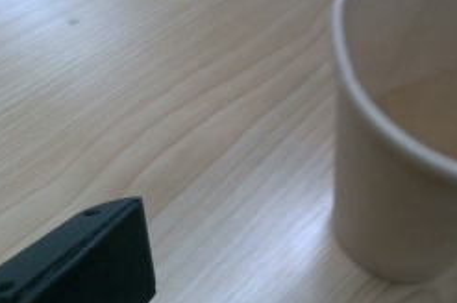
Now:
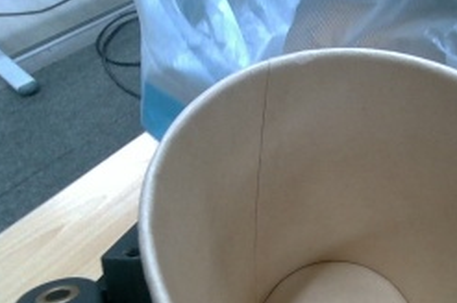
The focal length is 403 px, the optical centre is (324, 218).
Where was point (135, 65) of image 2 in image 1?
out of view
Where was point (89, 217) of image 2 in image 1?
out of view
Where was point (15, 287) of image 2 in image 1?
out of view
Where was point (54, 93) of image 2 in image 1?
out of view
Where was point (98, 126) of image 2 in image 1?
out of view
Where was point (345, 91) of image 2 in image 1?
out of view
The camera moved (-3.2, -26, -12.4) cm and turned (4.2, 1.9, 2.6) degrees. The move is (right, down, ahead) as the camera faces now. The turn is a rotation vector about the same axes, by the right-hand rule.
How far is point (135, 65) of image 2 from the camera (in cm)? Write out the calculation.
Match in image 1: out of view, so can't triangulate
Estimated depth ≈ 149.2 cm
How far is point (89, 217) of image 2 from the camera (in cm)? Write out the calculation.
Match in image 1: out of view, so can't triangulate
Estimated depth ≈ 42.4 cm
